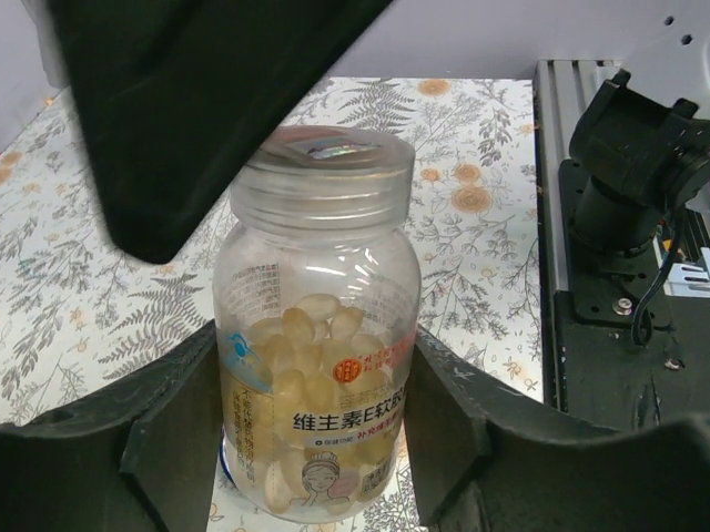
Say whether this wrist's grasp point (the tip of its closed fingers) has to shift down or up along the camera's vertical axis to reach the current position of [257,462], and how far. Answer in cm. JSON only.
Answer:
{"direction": "down", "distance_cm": 2.8}

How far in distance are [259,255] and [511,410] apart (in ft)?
0.179

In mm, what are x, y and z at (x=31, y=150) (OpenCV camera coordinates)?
(-455, -163, 635)

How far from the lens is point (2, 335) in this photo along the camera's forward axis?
17.20 inches

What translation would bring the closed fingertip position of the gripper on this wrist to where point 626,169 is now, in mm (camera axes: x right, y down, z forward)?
(203, -88, 199)

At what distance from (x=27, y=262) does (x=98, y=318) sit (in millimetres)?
138

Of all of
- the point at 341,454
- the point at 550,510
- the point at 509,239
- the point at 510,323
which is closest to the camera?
the point at 550,510

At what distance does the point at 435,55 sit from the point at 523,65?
11.9cm

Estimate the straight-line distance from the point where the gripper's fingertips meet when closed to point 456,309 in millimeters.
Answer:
292

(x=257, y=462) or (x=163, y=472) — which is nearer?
(x=163, y=472)

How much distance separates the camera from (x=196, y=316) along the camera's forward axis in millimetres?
436

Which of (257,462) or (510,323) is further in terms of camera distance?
(510,323)

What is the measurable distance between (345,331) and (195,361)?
3.5 centimetres

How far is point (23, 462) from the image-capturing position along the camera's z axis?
0.044m

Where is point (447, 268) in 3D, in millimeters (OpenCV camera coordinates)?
(85, 3, 451)

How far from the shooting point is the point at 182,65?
7.3cm

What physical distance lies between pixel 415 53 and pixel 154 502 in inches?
27.47

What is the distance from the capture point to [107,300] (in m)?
0.455

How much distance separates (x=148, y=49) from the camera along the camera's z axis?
0.229 feet

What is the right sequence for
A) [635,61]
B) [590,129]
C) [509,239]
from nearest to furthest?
[635,61] → [590,129] → [509,239]

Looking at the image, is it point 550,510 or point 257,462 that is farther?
point 257,462

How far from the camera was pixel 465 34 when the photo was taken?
25.55 inches

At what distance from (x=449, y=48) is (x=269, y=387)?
665mm

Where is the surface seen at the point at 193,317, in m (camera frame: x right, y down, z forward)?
(-0.151, 0.048, 0.435)

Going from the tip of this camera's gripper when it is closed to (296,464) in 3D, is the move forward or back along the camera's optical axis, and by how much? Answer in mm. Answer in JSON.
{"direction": "back", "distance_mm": 37}

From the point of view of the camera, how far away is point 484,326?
40.9cm

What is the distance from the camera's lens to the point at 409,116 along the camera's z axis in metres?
0.604
